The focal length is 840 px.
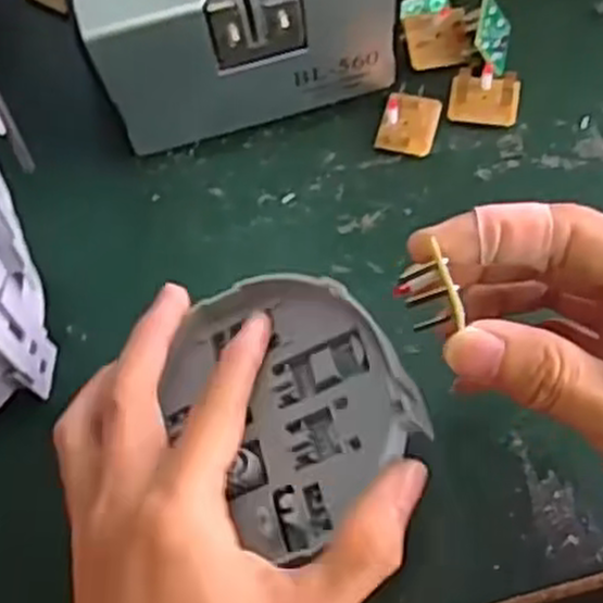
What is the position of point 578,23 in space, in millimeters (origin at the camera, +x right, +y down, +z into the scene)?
(132, -130, 405)

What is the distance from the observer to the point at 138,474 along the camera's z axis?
265 millimetres

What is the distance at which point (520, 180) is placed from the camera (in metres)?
0.37

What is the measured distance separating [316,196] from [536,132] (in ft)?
0.34

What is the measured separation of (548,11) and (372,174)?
122 millimetres

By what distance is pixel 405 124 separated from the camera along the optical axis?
15.09 inches

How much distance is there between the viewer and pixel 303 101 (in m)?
0.39

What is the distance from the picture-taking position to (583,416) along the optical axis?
228 mm

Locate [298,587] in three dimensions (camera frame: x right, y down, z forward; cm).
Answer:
(-0.1, 8.6, 24.4)

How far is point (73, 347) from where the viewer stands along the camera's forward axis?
1.169 ft

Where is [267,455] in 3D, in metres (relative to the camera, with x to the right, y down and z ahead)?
(-0.011, 0.054, 0.287)

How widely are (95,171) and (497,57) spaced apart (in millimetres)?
189

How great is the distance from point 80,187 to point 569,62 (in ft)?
0.75

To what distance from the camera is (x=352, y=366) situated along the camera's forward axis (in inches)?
11.51

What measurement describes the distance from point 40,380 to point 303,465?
0.12 meters

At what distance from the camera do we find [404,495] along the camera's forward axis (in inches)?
10.01

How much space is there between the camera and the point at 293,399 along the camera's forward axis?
294 millimetres
